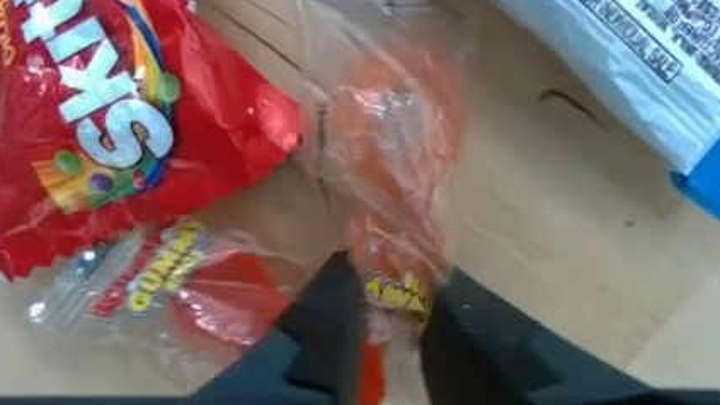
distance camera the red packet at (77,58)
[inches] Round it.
3
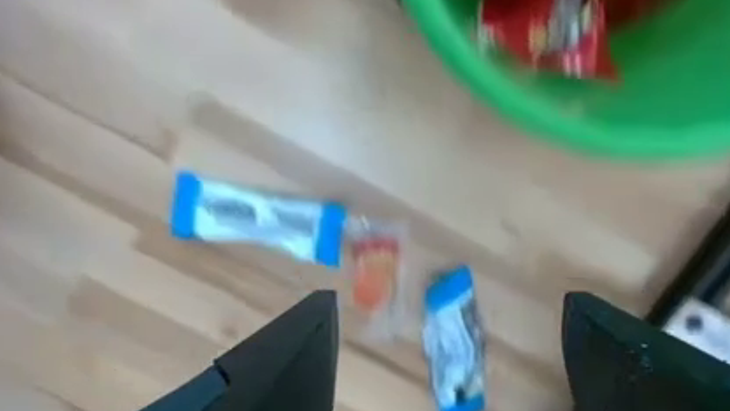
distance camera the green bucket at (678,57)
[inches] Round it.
8
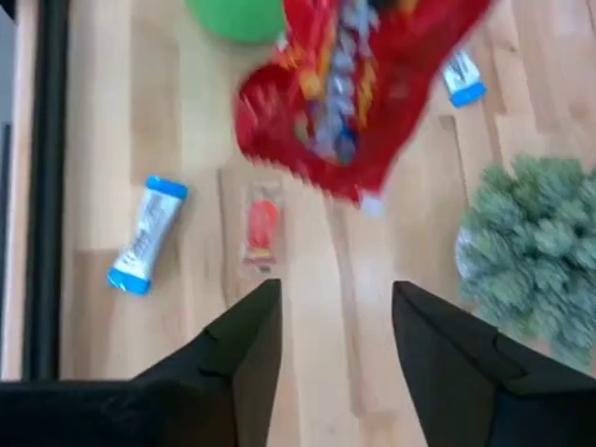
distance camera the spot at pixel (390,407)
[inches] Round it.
13
